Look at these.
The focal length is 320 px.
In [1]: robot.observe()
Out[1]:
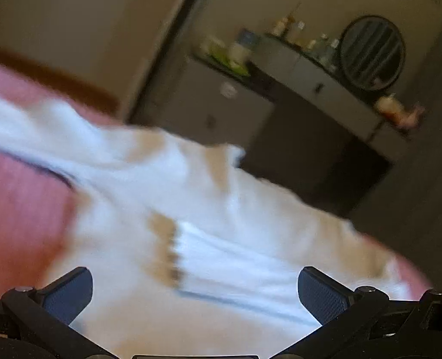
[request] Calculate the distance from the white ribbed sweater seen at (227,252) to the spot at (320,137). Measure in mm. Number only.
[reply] 1657
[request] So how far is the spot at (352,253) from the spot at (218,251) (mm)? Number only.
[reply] 256
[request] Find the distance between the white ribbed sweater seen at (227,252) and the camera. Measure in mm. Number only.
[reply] 324
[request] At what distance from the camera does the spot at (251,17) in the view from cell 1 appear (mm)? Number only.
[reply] 1444
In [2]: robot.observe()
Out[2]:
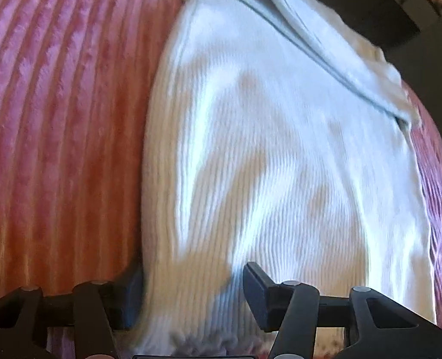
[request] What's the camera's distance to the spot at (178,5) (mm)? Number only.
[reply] 239
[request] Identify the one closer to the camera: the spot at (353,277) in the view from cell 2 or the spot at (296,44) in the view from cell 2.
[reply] spot at (353,277) in the view from cell 2
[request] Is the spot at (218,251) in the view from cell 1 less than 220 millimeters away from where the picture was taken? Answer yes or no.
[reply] No
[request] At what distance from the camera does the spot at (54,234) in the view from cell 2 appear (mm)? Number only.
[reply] 124
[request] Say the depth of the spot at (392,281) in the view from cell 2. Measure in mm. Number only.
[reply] 265
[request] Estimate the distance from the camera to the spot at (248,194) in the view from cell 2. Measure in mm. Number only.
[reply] 168
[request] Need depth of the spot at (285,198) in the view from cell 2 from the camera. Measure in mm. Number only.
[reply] 195
